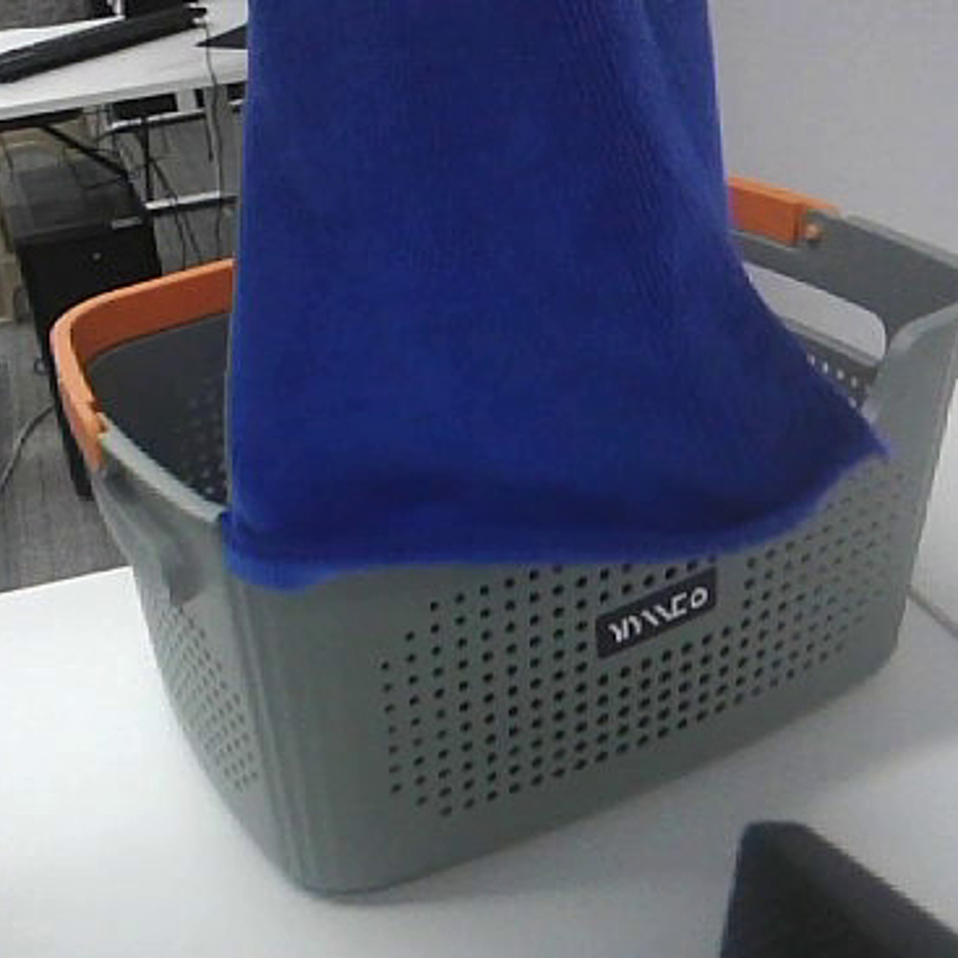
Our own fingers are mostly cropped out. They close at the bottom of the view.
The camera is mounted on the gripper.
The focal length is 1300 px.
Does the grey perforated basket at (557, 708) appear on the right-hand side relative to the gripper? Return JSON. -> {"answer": true}
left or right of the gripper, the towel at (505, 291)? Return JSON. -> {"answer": "right"}
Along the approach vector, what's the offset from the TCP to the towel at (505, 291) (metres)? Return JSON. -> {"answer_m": 0.291}
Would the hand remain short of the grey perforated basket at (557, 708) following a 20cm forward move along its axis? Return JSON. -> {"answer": true}
